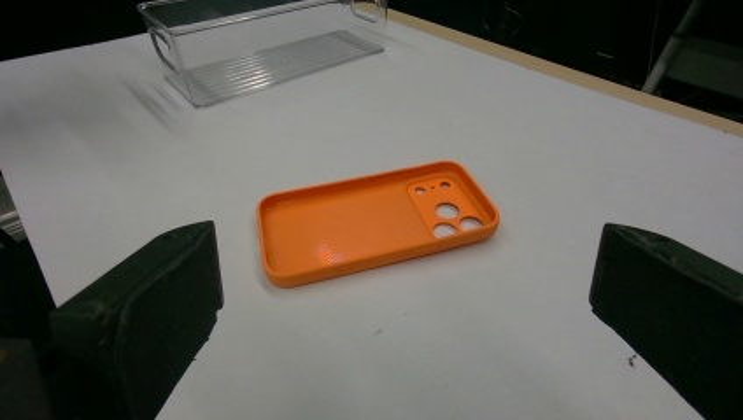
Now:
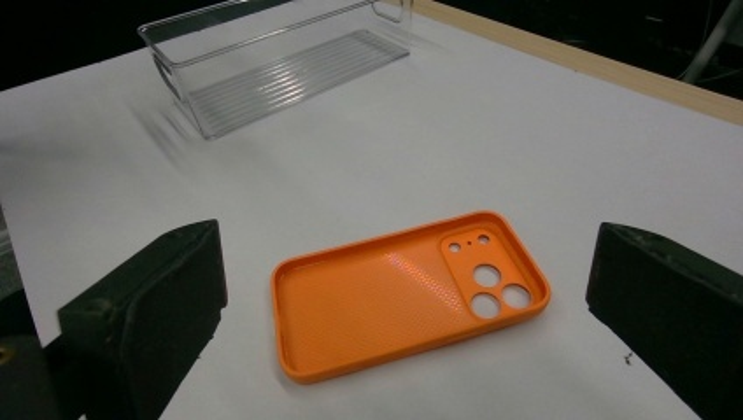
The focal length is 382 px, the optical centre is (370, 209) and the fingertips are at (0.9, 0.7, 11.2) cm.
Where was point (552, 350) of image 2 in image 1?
[501, 263]
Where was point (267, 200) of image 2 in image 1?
[253, 155]
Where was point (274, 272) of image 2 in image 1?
[259, 203]
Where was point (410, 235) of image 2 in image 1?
[381, 179]
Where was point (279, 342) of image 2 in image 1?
[264, 256]
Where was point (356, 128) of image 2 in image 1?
[335, 103]
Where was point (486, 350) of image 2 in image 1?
[444, 263]
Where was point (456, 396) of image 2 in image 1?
[418, 295]
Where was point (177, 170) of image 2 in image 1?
[169, 132]
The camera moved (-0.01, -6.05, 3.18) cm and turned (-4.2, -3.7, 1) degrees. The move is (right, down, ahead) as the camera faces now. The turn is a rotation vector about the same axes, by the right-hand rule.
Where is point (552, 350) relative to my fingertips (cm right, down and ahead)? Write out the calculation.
Same point in image 1: (501, 263)
Lens distortion: small
Without the rotation = (501, 263) rotated by (4.2, 3.7, -1) degrees = (529, 233)
Shift in y = 233 − 350 = -117 px
Pixels from centre = 233 − 209 = 24 px
Depth = (focal length × move down − pixels from centre × move ahead) ÷ shift = (382 × (-6.05) − 24 × 3.18) ÷ (-117) = (-2311.1 − 76.32) ÷ (-117) = -2387.42 ÷ (-117) = 20.4 cm
Right of the camera = (x − centre x) × depth ÷ focal length = (552 − 370) × 20.4 ÷ 382 = 9.7 cm
Down from the camera = (y − centre y) × depth ÷ focal length = (350 − 209) × 20.4 ÷ 382 = 7.5 cm
Offset = (right, down, depth) − fingertips = (9.7, 7.5, 20.4) − (0.9, 0.7, 11.2) = (8.8, 6.8, 9.2) cm
Between the fingers? no
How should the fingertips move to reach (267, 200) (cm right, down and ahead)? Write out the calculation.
Same point in image 1: (253, 155)
Lens distortion: small
Without the rotation = (253, 155) rotated by (4.2, 3.7, -1) degrees = (277, 129)
Shift in y = 129 − 200 = -71 px
Pixels from centre = 129 − 209 = -80 px
Depth = (focal length × move down − pixels from centre × move ahead) ÷ shift = (382 × (-6.05) − (-80) × 3.18) ÷ (-71) = (-2311.1 − (-254.4)) ÷ (-71) = -2056.7 ÷ (-71) = 29.0 cm
Right of the camera = (x − centre x) × depth ÷ focal length = (267 − 370) × 29.0 ÷ 382 = -7.8 cm
Down from the camera = (y − centre y) × depth ÷ focal length = (200 − 209) × 29.0 ÷ 382 = -0.7 cm
Offset = (right, down, depth) − fingertips = (-7.8, -0.7, 29.0) − (0.9, 0.7, 11.2) = (-8.7, -1.4, 17.8) cm
Between the fingers? no
